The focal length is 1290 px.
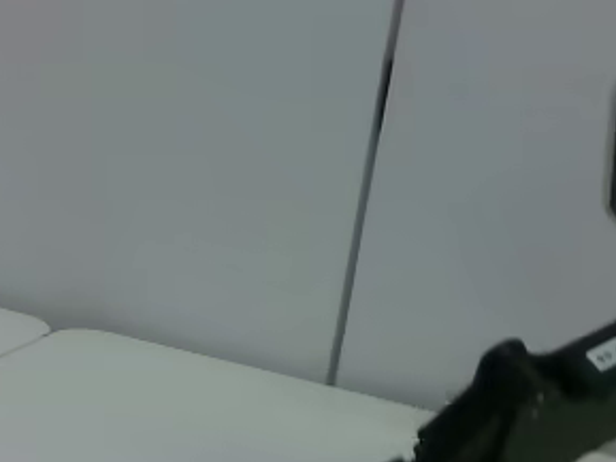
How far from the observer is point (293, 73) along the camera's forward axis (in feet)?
2.617

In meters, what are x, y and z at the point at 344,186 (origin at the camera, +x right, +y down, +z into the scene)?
(0.022, -0.027, 0.801)

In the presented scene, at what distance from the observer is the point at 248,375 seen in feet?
2.662

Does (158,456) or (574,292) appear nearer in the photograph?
(158,456)

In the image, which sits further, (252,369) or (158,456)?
(252,369)

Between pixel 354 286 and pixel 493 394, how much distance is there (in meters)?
0.305

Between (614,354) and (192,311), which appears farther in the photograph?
(192,311)

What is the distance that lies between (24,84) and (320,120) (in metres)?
0.200

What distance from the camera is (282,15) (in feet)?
2.603

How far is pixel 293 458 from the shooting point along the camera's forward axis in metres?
0.683

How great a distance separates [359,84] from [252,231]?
0.371 ft

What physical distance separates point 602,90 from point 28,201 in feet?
1.203

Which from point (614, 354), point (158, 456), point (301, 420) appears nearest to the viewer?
point (614, 354)

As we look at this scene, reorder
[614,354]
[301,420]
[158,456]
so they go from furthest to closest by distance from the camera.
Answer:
[301,420]
[158,456]
[614,354]

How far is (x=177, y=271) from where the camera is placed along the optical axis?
0.839 metres

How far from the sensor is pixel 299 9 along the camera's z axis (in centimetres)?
79.0

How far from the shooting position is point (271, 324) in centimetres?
82.8

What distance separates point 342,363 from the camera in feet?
2.692

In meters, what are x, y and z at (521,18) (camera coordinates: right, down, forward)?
(0.118, -0.119, 0.761)

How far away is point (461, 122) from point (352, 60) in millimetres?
74

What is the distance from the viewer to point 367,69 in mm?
786

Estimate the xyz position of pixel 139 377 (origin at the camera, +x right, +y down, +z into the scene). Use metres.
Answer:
(-0.100, 0.088, 0.770)

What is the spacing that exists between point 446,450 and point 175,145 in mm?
362
